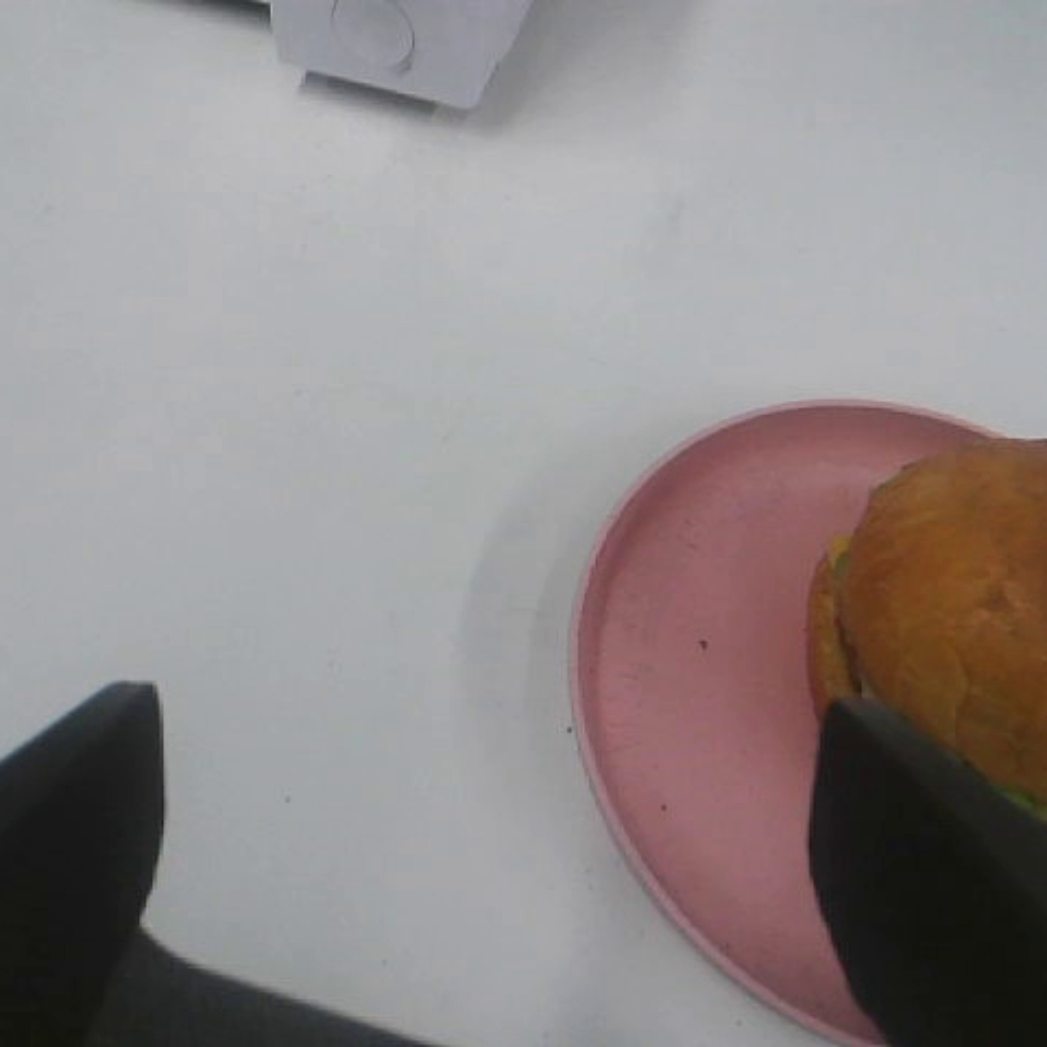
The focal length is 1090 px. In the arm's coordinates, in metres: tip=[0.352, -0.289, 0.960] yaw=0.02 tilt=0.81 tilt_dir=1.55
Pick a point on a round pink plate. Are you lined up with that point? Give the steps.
Round pink plate: at (690, 677)
Going straight down, the gripper lands at: (446, 913)
Error right in the image ≈ 0.076 m
Error up in the image ≈ 0.070 m
Image right, in the arm's axes = (cos(yaw), sin(yaw)) = (cos(0.02), sin(0.02)) = (1.000, 0.020)
Image up, in the arm's axes = (-sin(yaw), cos(yaw)) = (-0.020, 1.000)
Move = error right × image right + error up × image up = 0.076 × (1.000, 0.020) + 0.070 × (-0.020, 1.000) = (0.075, 0.072) m
Target = tip + move = (0.352, -0.289) + (0.075, 0.072) = (0.427, -0.217) m
Length of the move = √(0.075² + 0.072²) = 0.104 m
Lined up (within 0.02 m)? 0.104 ≥ 0.02, so no
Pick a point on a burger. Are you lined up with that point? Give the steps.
Burger: at (1019, 622)
Going straight down, the gripper lands at: (446, 913)
Error right in the image ≈ 0.133 m
Error up in the image ≈ 0.059 m
Image right, in the arm's axes = (cos(yaw), sin(yaw)) = (cos(0.02), sin(0.02)) = (1.000, 0.020)
Image up, in the arm's axes = (-sin(yaw), cos(yaw)) = (-0.020, 1.000)
Move = error right × image right + error up × image up = 0.133 × (1.000, 0.020) + 0.059 × (-0.020, 1.000) = (0.132, 0.062) m
Target = tip + move = (0.352, -0.289) + (0.132, 0.062) = (0.484, -0.227) m
Length of the move = √(0.132² + 0.062²) = 0.146 m
Lined up (within 0.02 m)? 0.146 ≥ 0.02, so no
